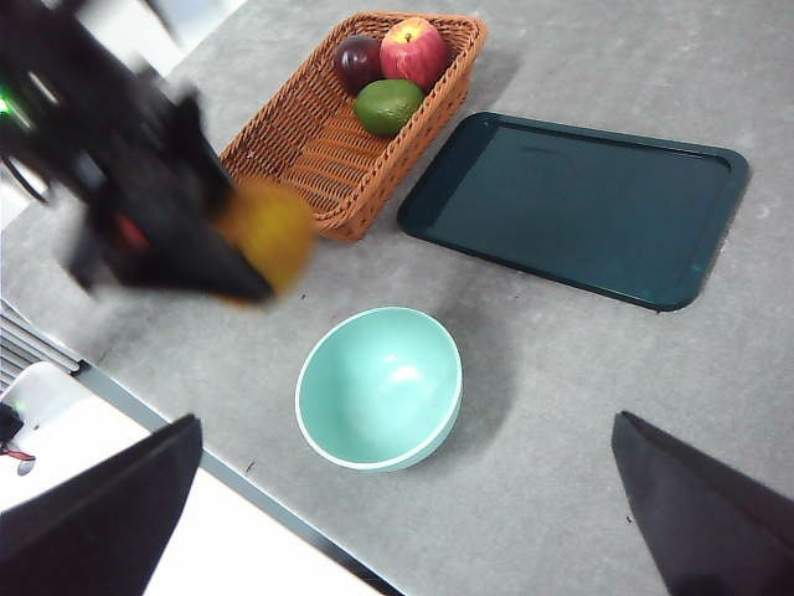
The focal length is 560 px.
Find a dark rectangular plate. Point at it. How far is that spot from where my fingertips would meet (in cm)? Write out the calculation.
Where the fingertips would meet: at (411, 430), depth ~ 12.3 cm
Dark rectangular plate: at (578, 205), depth ~ 47.9 cm
Forward = object depth - fingertip depth = 47.9 - 12.3 = 35.6 cm
Right of the fingertips ~ 14.6 cm
Down from the fingertips ~ -10.7 cm
Straight-line distance = sqrt(forward**2 + right**2 + down**2) = sqrt(35.6**2 + 14.6**2 + (-10.7)**2) = 39.9 cm
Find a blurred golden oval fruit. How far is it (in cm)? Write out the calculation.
Position in the image: (263, 236)
Opposite edges: (237, 188), (306, 265)
Apparent size = sqrt((306 - 237)**2 + (265 - 188)**2) = 103 px
True size ~ 5.2 cm
Distance from the camera = focal length * true size / apparent size = 560 * 5.2 / 103 = 28.3 cm
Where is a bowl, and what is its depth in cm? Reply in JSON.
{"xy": [380, 388], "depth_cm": 43.9}
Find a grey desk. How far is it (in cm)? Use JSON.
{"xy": [560, 409], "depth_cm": 39.1}
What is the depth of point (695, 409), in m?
0.36
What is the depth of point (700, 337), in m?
0.39
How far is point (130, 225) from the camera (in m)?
0.24
